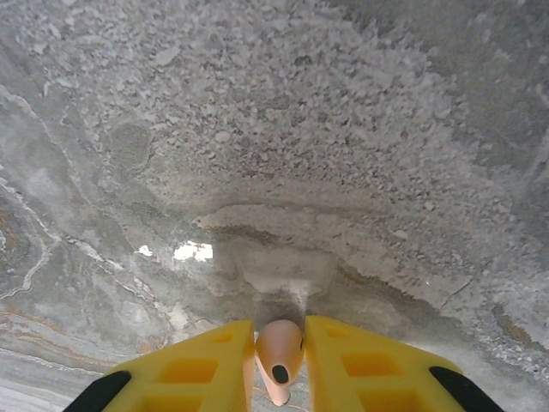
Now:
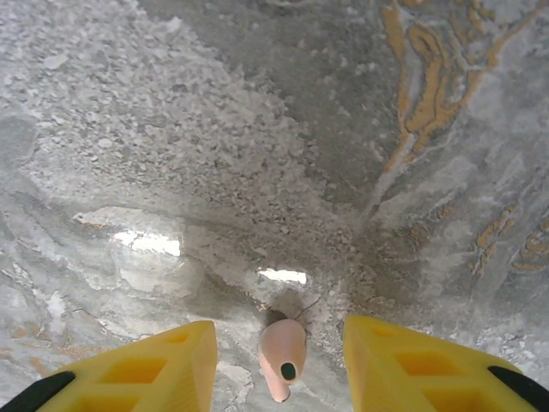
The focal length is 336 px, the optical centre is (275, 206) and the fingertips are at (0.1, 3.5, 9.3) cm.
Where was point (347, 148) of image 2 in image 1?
[506, 98]
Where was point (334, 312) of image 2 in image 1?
[489, 295]
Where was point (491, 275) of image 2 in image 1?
out of view
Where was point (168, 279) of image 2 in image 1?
[295, 277]
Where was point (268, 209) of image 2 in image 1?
[408, 185]
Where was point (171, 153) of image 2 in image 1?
[295, 136]
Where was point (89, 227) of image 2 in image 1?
[209, 231]
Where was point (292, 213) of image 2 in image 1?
[438, 185]
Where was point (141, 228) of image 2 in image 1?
[264, 225]
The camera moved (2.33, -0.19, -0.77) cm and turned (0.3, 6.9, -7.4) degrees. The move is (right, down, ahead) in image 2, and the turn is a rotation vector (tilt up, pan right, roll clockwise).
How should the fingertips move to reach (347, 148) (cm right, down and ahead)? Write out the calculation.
Same point in image 1: (506, 98)
Lens distortion: small
Without the rotation = (506, 98) rotated by (-0.3, -6.9, 7.4) degrees = (461, 134)
Disparity in x = 461 − 347 = 114 px
Pixels from centre = 461 − 275 = 186 px
Depth = (focal length × move right − pixels from centre × move ahead) ÷ disparity = (336 × 2.33 − 186 × (-0.77)) ÷ 114 = (782.88 − (-143.22)) ÷ 114 = 926.1 ÷ 114 = 8.1 cm
Right of the camera = (x − centre x) × depth ÷ focal length = (347 − 275) × 8.1 ÷ 336 = 1.7 cm
Down from the camera = (y − centre y) × depth ÷ focal length = (148 − 206) × 8.1 ÷ 336 = -1.4 cm
From the fingertips = (right, down, depth) − fingertips = (1.7, -1.4, 8.1) − (0.1, 3.5, 9.3) = (1.6, -4.9, -1.2) cm
Is that point where the fingertips would close? no
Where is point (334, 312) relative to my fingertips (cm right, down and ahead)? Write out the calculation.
Same point in image 1: (489, 295)
Lens distortion: small
Without the rotation = (489, 295) rotated by (-0.3, -6.9, 7.4) degrees = (424, 314)
Disparity in x = 424 − 334 = 90 px
Pixels from centre = 424 − 275 = 149 px
Depth = (focal length × move right − pixels from centre × move ahead) ÷ disparity = (336 × 2.33 − 149 × (-0.77)) ÷ 90 = (782.88 − (-114.73)) ÷ 90 = 897.61 ÷ 90 = 10.0 cm
Right of the camera = (x − centre x) × depth ÷ focal length = (334 − 275) × 10.0 ÷ 336 = 1.8 cm
Down from the camera = (y − centre y) × depth ÷ focal length = (312 − 206) × 10.0 ÷ 336 = 3.2 cm
From the fingertips = (right, down, depth) − fingertips = (1.8, 3.2, 10.0) − (0.1, 3.5, 9.3) = (1.7, -0.3, 0.7) cm
Is that point where the fingertips would close? maybe
